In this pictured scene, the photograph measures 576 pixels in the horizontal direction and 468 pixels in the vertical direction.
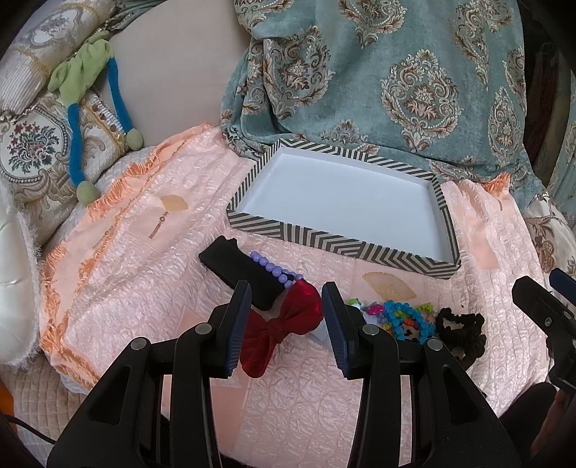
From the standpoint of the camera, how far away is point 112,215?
34.0cm

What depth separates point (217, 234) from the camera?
29.2cm

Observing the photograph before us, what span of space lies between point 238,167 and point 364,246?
11.20 inches

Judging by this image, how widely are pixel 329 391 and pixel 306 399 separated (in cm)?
2.3

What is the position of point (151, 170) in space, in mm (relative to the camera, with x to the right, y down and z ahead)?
(-309, -151, 429)

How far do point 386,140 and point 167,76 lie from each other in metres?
0.618

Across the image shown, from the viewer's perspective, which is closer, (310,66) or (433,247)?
(433,247)

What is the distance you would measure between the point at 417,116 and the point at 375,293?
1.391 ft

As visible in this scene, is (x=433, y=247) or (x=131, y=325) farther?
(x=433, y=247)

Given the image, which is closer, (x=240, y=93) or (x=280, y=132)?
(x=240, y=93)

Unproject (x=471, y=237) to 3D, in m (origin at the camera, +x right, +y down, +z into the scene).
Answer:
(0.345, 0.003, 0.305)

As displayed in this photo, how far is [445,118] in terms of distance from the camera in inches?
14.55

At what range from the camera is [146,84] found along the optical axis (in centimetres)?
46.4

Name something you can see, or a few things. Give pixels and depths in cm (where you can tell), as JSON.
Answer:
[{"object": "black case", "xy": [238, 266], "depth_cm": 23.5}, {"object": "purple bead bracelet", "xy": [274, 268]}, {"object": "red velvet bow", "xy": [281, 328], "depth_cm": 18.6}]

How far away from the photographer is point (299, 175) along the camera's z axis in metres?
0.397

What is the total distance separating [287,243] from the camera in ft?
0.970

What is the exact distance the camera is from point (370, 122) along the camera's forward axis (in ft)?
1.395

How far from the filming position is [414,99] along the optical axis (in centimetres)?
37.5
